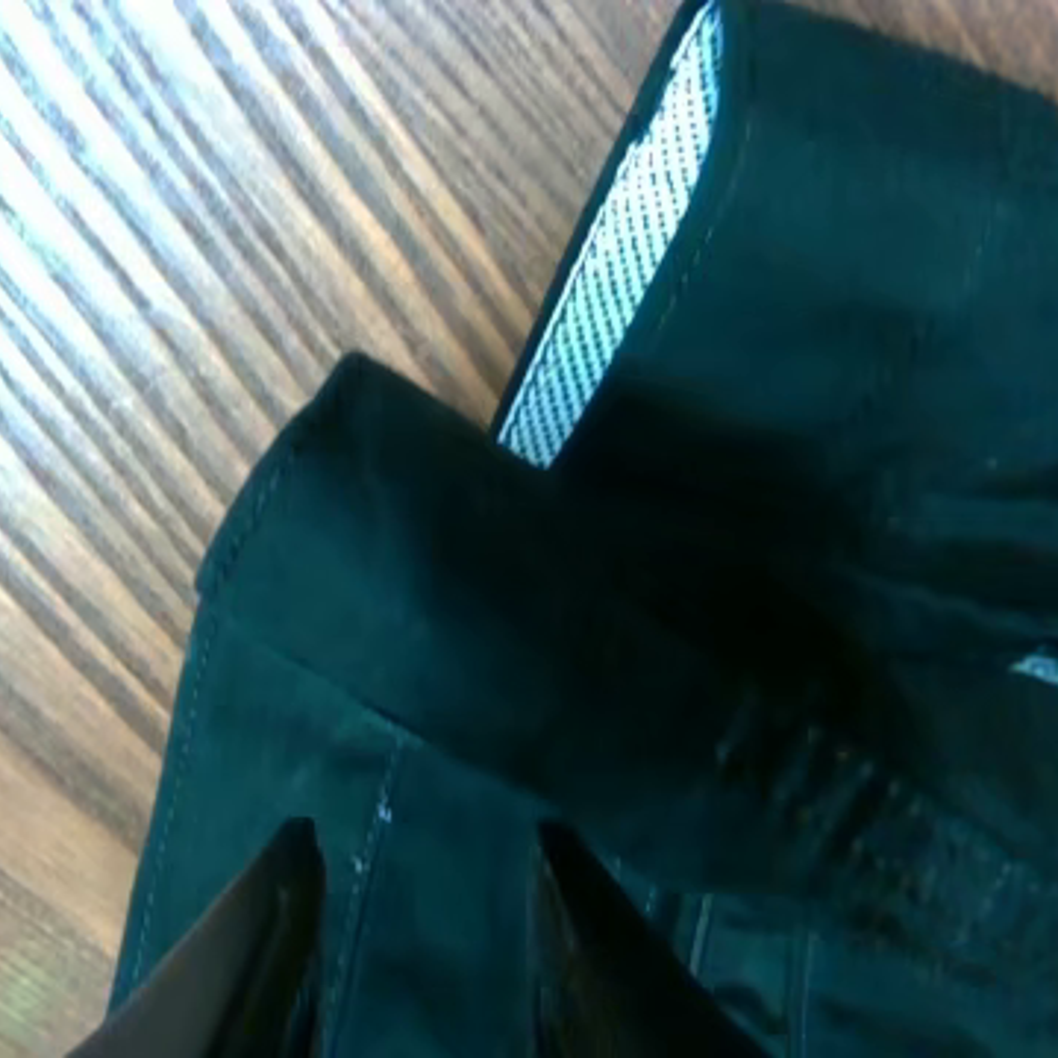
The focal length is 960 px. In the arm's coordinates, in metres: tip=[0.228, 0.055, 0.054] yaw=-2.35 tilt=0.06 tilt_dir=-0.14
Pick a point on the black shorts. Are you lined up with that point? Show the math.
Black shorts: pixel (903, 589)
Where the gripper would land: (439, 635)
Error right in the image ≈ 0.070 m
Error up in the image ≈ 0.003 m
Image right, in the arm's axes = (cos(yaw), sin(yaw)) = (cos(-2.35), sin(-2.35)) = (-0.703, -0.711)
Image up, in the arm's axes = (-sin(yaw), cos(yaw)) = (0.711, -0.703)
Move = error right * image right + error up * image up = 0.070 * (-0.703, -0.711) + 0.003 * (0.711, -0.703) = (-0.047, -0.052) m
Target = tip + move = (0.228, 0.055) + (-0.047, -0.052) = (0.181, 0.003) m
Distance to move = sqrt((-0.047)^2 + (-0.052)^2) = 0.070 m
Lined up (within 0.02 m)? 0.070 >= 0.02, so no
